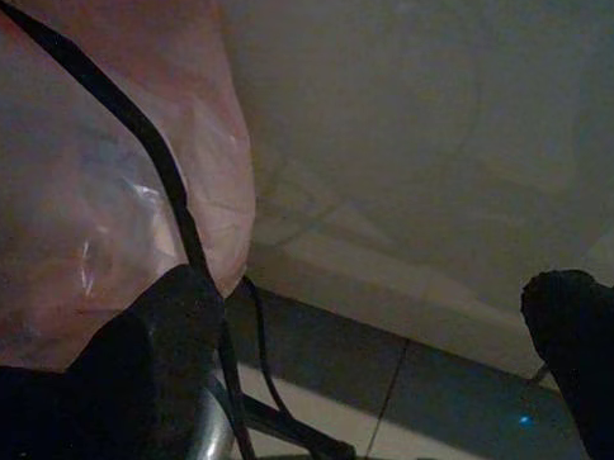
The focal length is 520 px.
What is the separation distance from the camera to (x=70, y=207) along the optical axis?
17.7 centimetres

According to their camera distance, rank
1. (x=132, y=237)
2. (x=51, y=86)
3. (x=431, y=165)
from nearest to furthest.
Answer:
(x=51, y=86) < (x=132, y=237) < (x=431, y=165)

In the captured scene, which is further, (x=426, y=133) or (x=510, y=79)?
(x=426, y=133)

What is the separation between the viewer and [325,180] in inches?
16.09

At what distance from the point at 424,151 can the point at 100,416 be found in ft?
0.934

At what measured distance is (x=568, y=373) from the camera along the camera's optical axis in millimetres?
83

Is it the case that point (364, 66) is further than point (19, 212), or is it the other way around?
point (364, 66)

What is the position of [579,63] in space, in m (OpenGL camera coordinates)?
(0.120, 0.073, -0.221)

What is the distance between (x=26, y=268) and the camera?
0.172 m

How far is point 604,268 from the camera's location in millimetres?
343

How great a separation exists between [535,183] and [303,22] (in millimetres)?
162

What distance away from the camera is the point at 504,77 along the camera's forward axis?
246 millimetres

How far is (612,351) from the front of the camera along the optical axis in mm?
74

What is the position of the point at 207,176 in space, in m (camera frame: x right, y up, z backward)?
(-0.038, 0.020, -0.200)

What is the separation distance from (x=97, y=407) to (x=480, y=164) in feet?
0.928

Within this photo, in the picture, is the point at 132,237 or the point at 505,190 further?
the point at 505,190

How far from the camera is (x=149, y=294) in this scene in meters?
0.091

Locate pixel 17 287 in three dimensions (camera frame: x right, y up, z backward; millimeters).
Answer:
(-94, -19, -170)

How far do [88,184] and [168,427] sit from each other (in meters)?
0.126

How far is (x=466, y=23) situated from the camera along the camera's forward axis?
9.08 inches

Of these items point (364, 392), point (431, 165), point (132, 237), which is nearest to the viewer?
point (132, 237)

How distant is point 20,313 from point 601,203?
0.965 ft

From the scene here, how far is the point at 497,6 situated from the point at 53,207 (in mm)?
191
